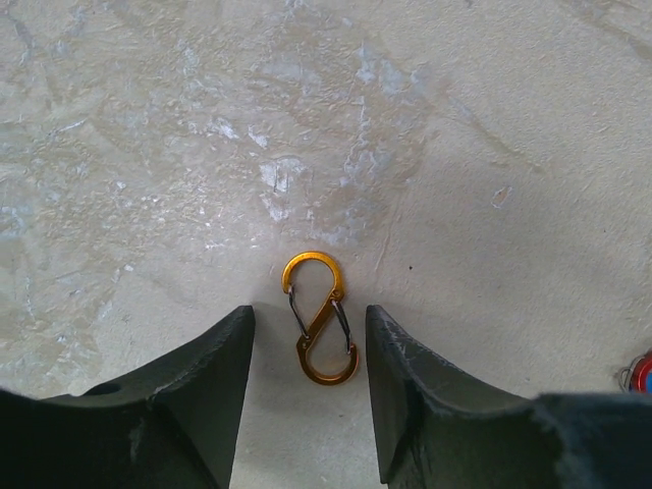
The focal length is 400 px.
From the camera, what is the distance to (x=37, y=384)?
15.5 cm

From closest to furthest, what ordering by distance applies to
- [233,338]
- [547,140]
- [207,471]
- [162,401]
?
1. [162,401]
2. [207,471]
3. [233,338]
4. [547,140]

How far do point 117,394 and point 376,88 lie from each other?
12.9cm

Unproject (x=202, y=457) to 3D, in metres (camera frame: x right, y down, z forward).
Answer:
(-0.027, 0.045, 0.084)

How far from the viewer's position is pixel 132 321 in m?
0.153

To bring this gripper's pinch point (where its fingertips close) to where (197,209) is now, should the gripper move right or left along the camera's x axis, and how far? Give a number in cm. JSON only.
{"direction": "left", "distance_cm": 4.3}

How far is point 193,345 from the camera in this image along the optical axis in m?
0.099

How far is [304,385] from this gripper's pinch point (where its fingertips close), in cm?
2.9

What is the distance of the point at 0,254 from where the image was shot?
15.2cm

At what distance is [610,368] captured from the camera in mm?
152

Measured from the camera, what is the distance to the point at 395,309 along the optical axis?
5.99 inches

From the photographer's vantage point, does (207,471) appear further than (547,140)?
No

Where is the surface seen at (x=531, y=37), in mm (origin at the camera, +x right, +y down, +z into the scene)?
(75, -79, 147)

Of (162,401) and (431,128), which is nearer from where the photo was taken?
(162,401)

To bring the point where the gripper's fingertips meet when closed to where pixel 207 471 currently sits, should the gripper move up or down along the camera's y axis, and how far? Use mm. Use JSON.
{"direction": "down", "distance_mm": 25}

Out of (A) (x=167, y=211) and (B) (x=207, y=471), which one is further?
(A) (x=167, y=211)

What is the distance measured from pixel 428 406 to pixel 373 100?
0.120 metres

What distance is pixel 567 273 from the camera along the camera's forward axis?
0.151 meters

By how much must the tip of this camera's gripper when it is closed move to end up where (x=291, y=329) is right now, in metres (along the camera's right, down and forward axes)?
(-0.007, 0.007, 0.005)

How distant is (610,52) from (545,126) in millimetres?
36

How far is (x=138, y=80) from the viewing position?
14.9 cm

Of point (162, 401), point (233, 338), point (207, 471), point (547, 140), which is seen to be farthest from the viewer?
point (547, 140)

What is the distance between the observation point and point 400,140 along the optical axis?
149 millimetres

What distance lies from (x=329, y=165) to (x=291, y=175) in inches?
0.58

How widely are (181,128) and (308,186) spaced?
0.053 meters

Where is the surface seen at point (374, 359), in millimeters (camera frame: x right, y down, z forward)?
(13, 33, 116)

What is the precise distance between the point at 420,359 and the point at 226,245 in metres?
0.090
